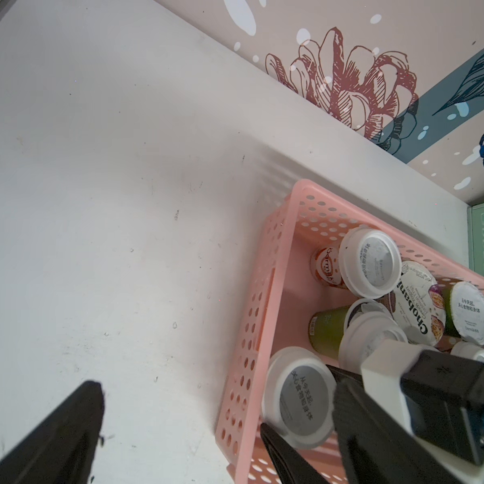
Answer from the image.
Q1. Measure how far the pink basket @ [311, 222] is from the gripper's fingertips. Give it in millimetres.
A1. roughly 267 millimetres

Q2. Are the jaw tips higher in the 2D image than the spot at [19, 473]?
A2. yes

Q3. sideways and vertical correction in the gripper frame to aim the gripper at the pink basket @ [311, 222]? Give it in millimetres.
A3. 111 millimetres to the right; 47 millimetres down

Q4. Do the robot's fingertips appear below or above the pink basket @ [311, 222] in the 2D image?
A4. below

